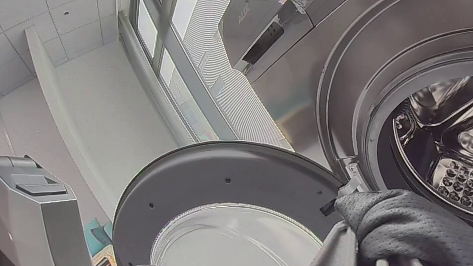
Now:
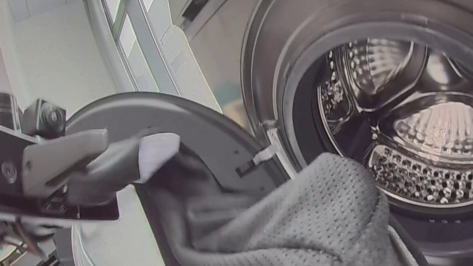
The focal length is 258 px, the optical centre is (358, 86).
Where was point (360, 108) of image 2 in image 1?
[422, 124]
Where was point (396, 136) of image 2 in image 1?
[461, 149]
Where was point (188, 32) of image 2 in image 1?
[251, 74]
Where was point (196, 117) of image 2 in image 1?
[274, 162]
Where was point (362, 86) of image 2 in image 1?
[423, 102]
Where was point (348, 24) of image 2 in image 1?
[442, 63]
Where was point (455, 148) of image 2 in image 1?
out of view
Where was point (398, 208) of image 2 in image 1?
out of view
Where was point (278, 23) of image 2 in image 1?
[358, 63]
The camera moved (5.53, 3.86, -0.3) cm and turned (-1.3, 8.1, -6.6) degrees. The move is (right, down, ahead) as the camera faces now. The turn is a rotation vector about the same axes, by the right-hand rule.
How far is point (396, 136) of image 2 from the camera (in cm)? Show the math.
In image 1: (461, 149)
Lens distortion: too large to triangulate
Depth by eye ≈ 64.5 cm
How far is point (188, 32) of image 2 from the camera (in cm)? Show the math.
In image 1: (251, 74)
Lens distortion: too large to triangulate
Depth by eye ≈ 38.4 cm
